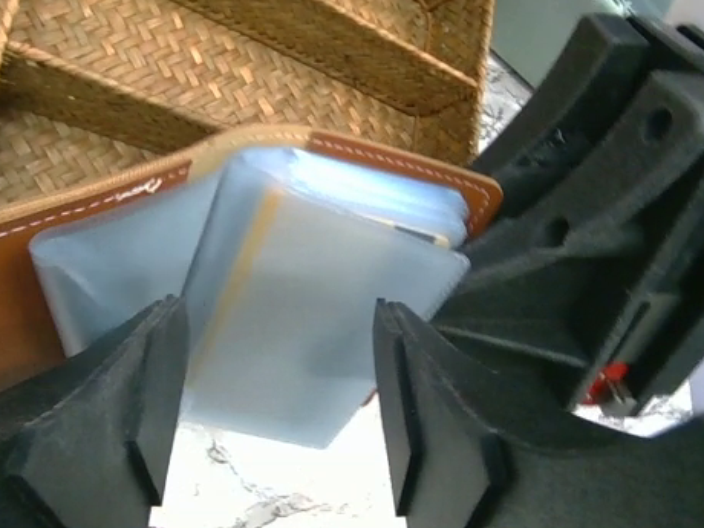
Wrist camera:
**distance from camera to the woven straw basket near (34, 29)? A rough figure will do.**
283 millimeters

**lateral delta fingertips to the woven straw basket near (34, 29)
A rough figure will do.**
left: 123 millimeters

